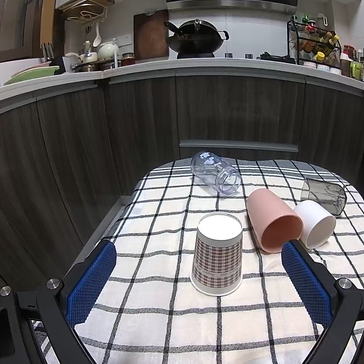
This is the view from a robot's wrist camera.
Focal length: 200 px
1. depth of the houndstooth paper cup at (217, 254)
0.197 m.
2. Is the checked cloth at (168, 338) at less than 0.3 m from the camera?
yep
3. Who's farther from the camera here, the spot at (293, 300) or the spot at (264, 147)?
The spot at (264, 147) is further.
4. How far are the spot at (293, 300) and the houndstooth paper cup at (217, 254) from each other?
Just about 0.128 m.
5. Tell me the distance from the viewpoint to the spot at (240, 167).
Close to 0.544 m.
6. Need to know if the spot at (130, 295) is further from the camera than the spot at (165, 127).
nope
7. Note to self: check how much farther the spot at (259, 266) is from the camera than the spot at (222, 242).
Close to 0.062 m.
